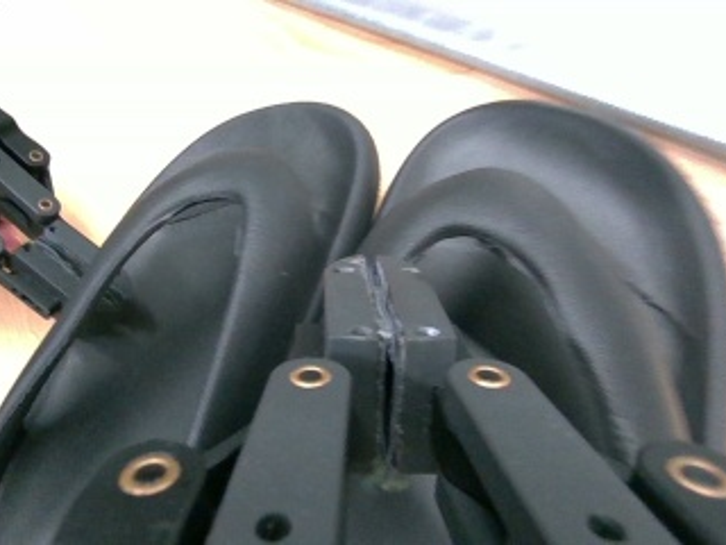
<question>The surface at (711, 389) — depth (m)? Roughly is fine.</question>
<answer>The camera is separated from the surface at (711, 389) by 0.14 m.</answer>
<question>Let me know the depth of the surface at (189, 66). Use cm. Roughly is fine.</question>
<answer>The surface at (189, 66) appears at a camera distance of 29 cm.</answer>
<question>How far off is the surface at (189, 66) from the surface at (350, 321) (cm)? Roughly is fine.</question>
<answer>Straight-line distance, the surface at (350, 321) to the surface at (189, 66): 27 cm.</answer>
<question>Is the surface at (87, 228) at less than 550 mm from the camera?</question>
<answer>yes</answer>
